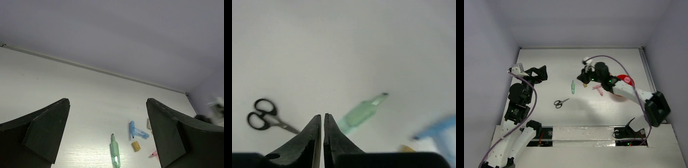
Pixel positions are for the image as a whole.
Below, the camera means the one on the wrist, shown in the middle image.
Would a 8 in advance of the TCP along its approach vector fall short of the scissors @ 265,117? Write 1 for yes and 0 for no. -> 0
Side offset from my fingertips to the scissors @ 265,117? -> 0.115 m left
